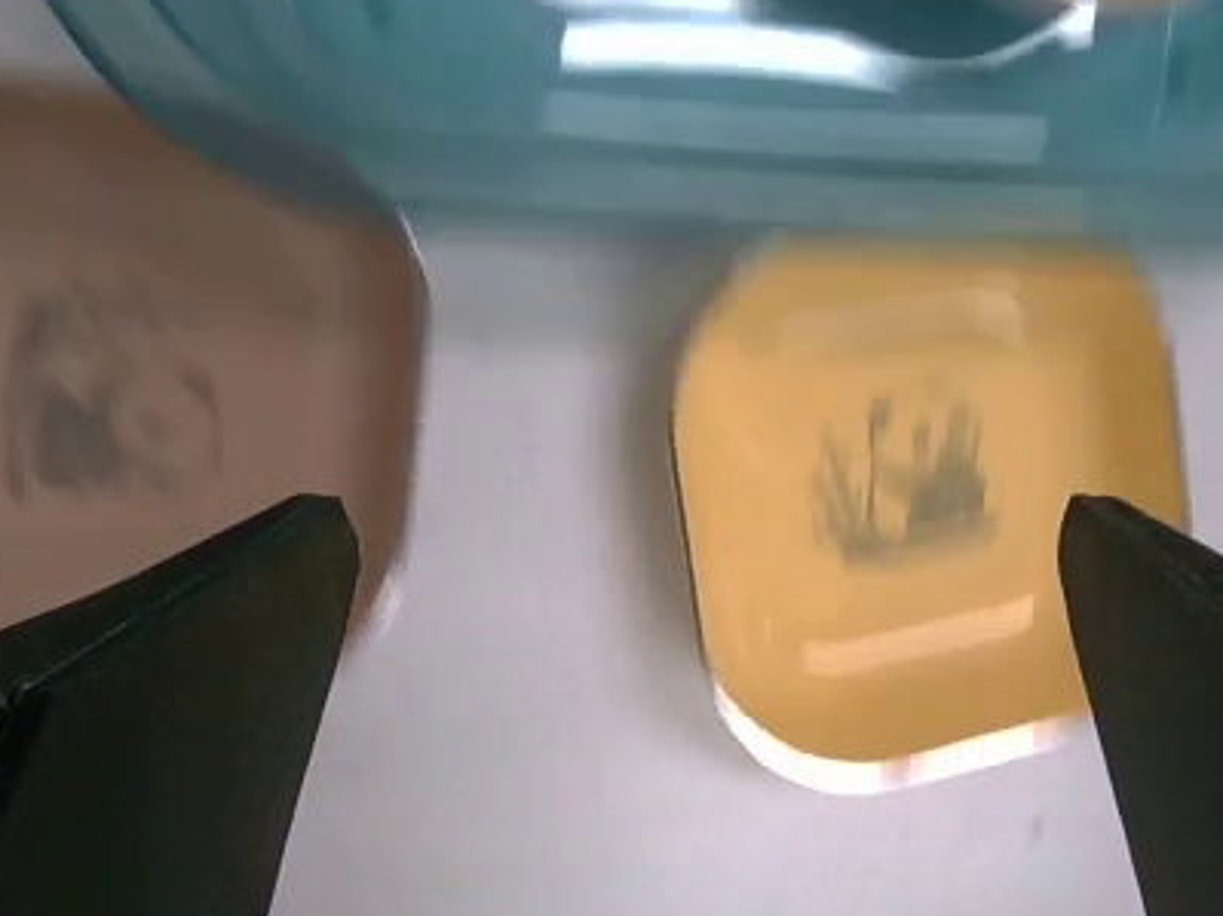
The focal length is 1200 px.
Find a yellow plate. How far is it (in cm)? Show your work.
Position in the image: (899, 412)
Endpoints: (905, 251), (963, 771)
Size in pixels = √((963 − 905)² + (771 − 251)²) = 523 px
Actual size ≈ 15.7 cm
Distance from the camera = focal length × actual size / size in pixels = 1200 × 15.7 / 523 = 36.0 cm
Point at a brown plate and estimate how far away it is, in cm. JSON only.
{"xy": [59, 350], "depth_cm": 29.1}
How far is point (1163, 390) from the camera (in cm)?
36.6
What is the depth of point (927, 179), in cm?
34.4
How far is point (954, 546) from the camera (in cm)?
35.5
